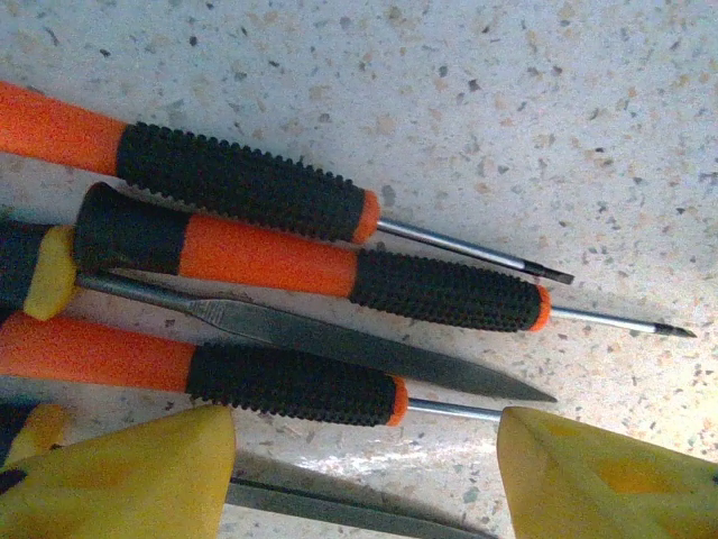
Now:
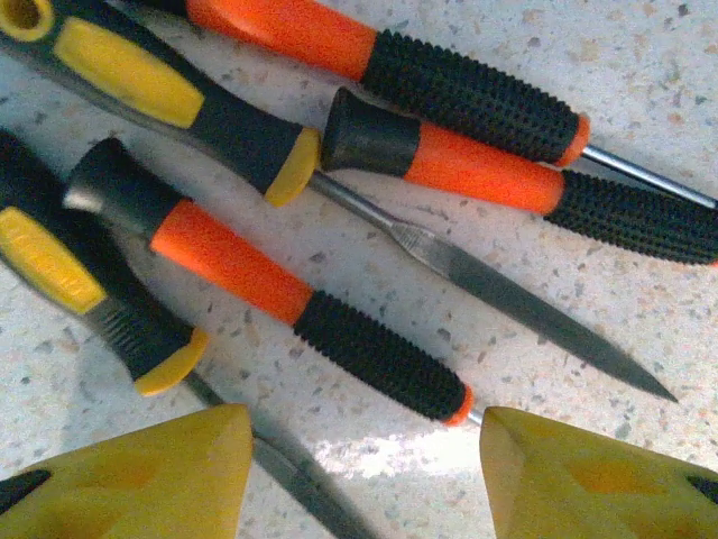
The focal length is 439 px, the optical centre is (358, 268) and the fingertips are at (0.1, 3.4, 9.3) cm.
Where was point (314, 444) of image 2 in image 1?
out of view
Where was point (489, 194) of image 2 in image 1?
[279, 281]
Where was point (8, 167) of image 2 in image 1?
out of view
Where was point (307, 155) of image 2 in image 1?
[62, 257]
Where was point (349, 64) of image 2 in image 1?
[100, 160]
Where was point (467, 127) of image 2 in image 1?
[244, 213]
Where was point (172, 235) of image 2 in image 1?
out of view
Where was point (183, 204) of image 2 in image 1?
out of view
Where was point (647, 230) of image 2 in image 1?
[463, 301]
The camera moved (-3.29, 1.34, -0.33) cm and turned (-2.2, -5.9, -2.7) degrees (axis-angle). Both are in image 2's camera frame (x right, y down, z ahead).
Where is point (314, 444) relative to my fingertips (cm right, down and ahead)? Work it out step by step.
Match in image 1: out of view, so can't triangulate
Estimated depth ≈ 11.0 cm
Right of the camera = (x - centre x) × depth / focal length = (314 - 358) × 11.0 / 439 = -1.1 cm
Down from the camera = (y - centre y) × depth / focal length = (444 - 268) × 11.0 / 439 = 4.4 cm
Offset = (right, down, depth) - fingertips = (-1.1, 4.4, 11.0) - (0.1, 3.4, 9.3) = (-1.2, 1.0, 1.7) cm
Would closing now pinch that exact spot? maybe
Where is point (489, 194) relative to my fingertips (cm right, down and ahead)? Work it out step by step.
Match in image 1: (279, 281)
Lens distortion: small
Without the rotation = (279, 281) rotated by (2.2, 5.9, 2.7) degrees = (325, 261)
Shift in x = 325 - 489 = -164 px
Pixels from centre = 325 - 358 = -33 px
Depth = (focal length × move right - pixels from centre × move ahead) / shift = (439 × (-3.29) - (-33) × (-0.33)) / (-164) = (-1444.31 - 10.89) / (-164) = -1455.2 / (-164) = 8.9 cm
Right of the camera = (x - centre x) × depth / focal length = (489 - 358) × 8.9 / 439 = 2.7 cm
Down from the camera = (y - centre y) × depth / focal length = (194 - 268) × 8.9 / 439 = -1.5 cm
Offset = (right, down, depth) - fingertips = (2.7, -1.5, 8.9) - (0.1, 3.4, 9.3) = (2.6, -4.9, -0.4) cm
Would closing now pinch that exact spot? no
